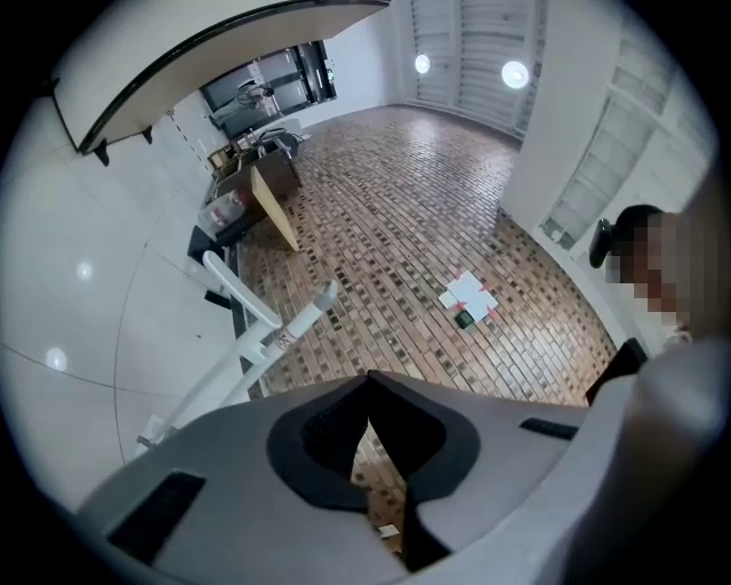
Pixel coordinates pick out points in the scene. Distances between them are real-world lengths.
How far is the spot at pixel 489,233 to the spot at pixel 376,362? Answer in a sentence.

The estimated distance from the spot at pixel 376,362 to the spot at pixel 489,233 is 49.1 inches.

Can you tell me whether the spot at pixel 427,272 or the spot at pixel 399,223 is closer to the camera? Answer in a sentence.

Checking the spot at pixel 427,272 against the spot at pixel 399,223, the one with less depth is the spot at pixel 427,272.

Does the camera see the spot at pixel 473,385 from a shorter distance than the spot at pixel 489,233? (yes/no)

Yes

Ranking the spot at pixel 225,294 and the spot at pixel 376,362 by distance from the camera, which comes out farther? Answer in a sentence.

Comparing how far the spot at pixel 225,294 and the spot at pixel 376,362 are from the camera, the farther is the spot at pixel 225,294.

